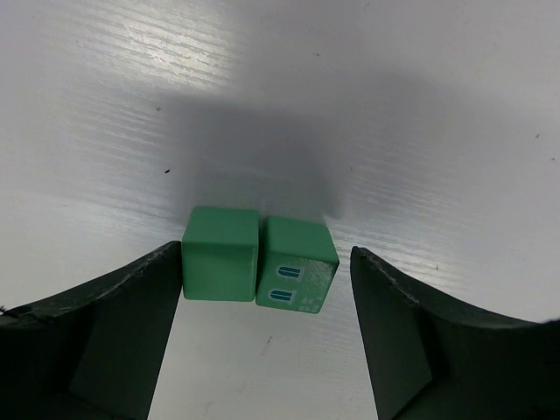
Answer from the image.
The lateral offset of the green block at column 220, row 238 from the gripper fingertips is 1.7 cm to the left.
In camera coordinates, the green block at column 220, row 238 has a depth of 13.2 cm.
